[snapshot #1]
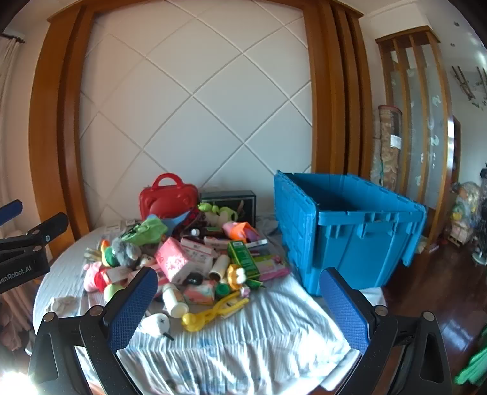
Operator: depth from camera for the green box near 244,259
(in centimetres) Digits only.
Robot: 60.0
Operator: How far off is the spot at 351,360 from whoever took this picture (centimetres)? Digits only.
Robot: 35.4
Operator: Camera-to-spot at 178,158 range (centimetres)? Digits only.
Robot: 107.1
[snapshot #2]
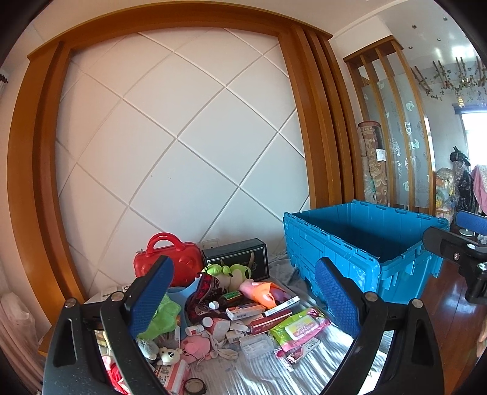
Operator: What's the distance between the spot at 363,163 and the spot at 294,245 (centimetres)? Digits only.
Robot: 98.1
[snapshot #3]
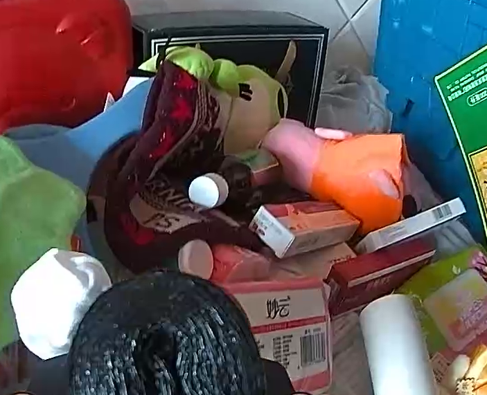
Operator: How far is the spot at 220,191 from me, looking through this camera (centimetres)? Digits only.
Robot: 32.8
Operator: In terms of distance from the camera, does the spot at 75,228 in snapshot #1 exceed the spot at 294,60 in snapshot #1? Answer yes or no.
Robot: No
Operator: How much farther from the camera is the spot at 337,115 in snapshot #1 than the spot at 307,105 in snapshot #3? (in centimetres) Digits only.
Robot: 41.2
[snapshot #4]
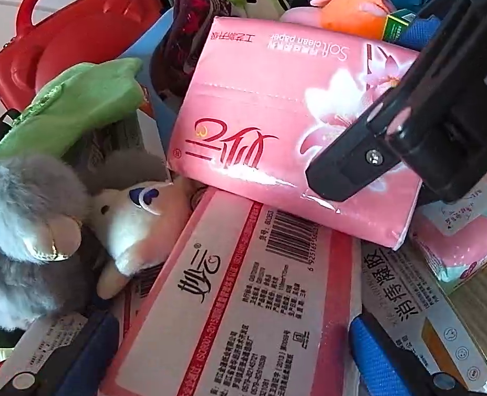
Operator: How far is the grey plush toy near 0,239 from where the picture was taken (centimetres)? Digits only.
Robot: 9.5
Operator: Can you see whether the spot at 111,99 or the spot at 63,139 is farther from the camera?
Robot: spot at 111,99
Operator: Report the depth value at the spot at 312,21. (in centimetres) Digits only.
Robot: 37.3
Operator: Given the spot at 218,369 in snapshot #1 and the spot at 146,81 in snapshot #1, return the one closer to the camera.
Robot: spot at 218,369 in snapshot #1
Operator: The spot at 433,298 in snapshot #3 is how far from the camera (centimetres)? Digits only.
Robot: 37.8
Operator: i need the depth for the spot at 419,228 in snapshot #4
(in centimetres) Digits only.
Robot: 16.6
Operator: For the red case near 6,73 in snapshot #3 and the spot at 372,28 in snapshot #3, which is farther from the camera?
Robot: spot at 372,28 in snapshot #3
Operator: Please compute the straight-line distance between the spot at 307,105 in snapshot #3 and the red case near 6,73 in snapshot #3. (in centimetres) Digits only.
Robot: 42.6
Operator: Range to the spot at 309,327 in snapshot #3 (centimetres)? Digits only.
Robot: 27.8
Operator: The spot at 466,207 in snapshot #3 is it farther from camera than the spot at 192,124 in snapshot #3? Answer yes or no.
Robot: Yes
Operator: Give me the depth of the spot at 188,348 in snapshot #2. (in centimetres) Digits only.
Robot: 37.4
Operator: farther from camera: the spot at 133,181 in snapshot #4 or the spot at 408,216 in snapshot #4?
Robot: spot at 133,181 in snapshot #4
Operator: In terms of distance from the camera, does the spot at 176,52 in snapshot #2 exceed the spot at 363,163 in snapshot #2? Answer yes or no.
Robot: No
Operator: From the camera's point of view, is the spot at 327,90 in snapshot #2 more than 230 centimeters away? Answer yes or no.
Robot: No
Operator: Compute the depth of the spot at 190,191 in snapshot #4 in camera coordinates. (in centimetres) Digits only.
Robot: 15.4
